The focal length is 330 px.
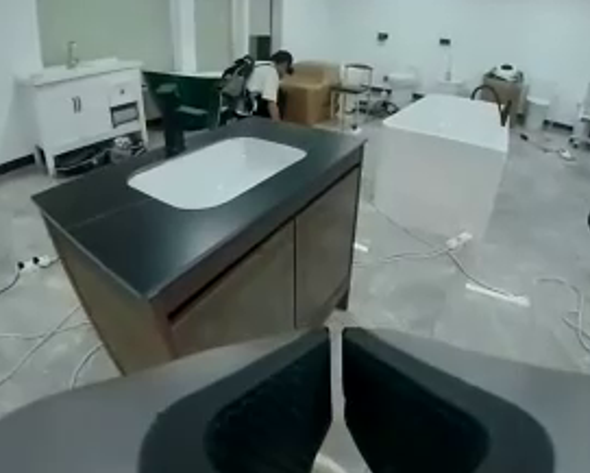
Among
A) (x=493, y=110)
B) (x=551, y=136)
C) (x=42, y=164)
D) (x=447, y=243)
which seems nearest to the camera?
(x=447, y=243)

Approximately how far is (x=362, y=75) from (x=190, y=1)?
7.451 feet

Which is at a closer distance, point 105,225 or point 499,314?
point 105,225

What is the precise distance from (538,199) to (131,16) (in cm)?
426.6

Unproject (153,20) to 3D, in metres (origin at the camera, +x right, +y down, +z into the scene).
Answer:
(-1.661, -2.322, 3.057)

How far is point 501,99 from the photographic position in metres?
3.792

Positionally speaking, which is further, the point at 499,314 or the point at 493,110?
the point at 493,110

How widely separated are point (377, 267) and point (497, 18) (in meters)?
4.679

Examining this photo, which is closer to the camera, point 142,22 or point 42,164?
point 42,164

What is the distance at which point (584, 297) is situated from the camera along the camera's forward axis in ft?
4.295

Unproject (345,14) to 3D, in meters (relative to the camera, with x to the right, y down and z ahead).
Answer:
(0.829, -3.945, 4.934)

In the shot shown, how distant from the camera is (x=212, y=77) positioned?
9.738 ft

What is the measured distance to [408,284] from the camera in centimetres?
153.0

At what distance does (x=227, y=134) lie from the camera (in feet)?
3.403

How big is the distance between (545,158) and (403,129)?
2400 mm

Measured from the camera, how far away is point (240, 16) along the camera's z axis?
12.484ft

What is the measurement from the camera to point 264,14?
423.1cm

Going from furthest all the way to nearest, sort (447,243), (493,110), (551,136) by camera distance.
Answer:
(551,136) > (493,110) > (447,243)

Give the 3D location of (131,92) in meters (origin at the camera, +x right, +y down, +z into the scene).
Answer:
(-1.542, -1.262, 2.712)

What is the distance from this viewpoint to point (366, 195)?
227.5 centimetres

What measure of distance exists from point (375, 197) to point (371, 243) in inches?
15.34

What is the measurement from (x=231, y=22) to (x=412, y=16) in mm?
2938

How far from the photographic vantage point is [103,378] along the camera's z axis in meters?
1.122
